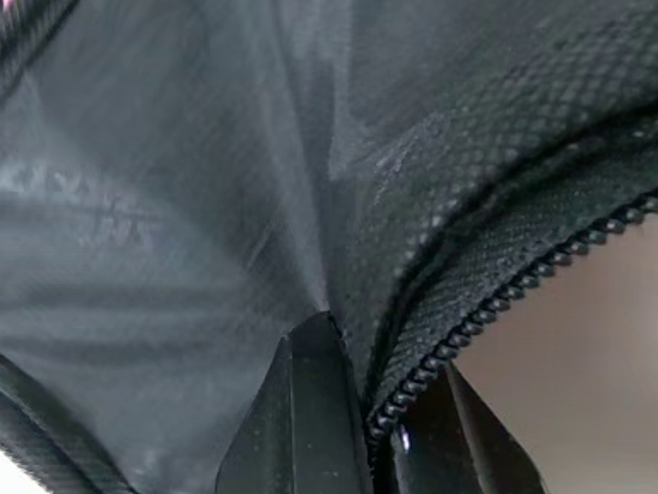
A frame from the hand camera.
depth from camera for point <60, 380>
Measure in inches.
4.9

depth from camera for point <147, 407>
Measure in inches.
4.7

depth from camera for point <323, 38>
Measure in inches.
4.3

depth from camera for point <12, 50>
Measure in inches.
5.1

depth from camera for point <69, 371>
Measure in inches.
4.9

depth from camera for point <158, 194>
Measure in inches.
4.6

